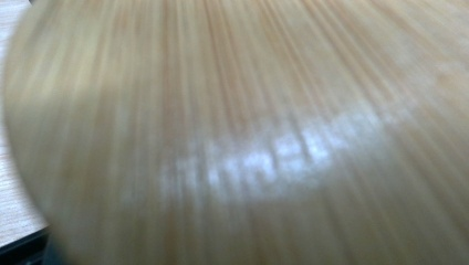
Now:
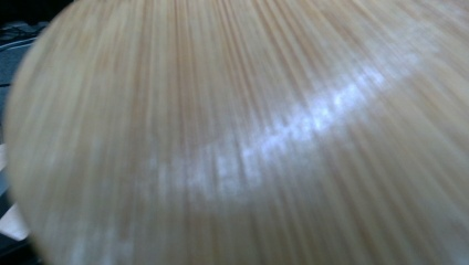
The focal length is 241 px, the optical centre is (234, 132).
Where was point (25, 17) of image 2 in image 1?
out of view
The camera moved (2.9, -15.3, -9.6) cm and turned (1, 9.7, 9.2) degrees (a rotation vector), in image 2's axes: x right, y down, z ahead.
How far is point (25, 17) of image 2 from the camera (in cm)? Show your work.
In image 1: out of view, so can't triangulate
Estimated depth ~ 150.0 cm
